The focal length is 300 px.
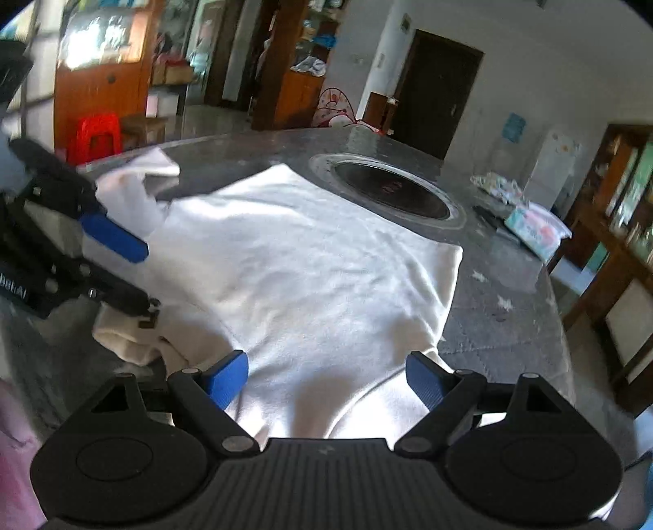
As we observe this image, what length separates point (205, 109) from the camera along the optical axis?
12.144ft

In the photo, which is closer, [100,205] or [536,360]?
[100,205]

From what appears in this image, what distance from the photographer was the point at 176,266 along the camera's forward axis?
0.215 metres

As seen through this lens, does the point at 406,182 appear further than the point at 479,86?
No

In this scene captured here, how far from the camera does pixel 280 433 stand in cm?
14.4

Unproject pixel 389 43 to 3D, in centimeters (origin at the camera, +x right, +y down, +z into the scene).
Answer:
(81.9, -309.1, 295.9)

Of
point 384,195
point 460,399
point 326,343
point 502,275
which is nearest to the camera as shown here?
point 460,399

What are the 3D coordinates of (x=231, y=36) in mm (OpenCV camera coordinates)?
(-1463, -3788, 3351)

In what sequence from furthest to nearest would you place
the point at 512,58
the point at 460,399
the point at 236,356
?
the point at 512,58, the point at 236,356, the point at 460,399

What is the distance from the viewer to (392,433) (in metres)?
0.157

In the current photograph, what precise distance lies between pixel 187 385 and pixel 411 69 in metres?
4.847

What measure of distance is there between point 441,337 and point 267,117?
11.536 feet

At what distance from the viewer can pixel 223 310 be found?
200mm

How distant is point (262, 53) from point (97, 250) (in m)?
4.157

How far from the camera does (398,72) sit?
3.527 m

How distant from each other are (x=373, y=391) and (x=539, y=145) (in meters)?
4.320

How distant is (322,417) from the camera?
0.155 meters

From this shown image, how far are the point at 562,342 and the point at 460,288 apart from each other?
0.167 m

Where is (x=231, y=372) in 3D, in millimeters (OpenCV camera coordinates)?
(-37, 35, 111)

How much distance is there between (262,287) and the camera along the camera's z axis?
0.752 feet

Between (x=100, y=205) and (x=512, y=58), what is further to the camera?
(x=512, y=58)

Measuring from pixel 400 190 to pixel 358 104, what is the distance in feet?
11.240

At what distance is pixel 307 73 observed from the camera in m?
2.988
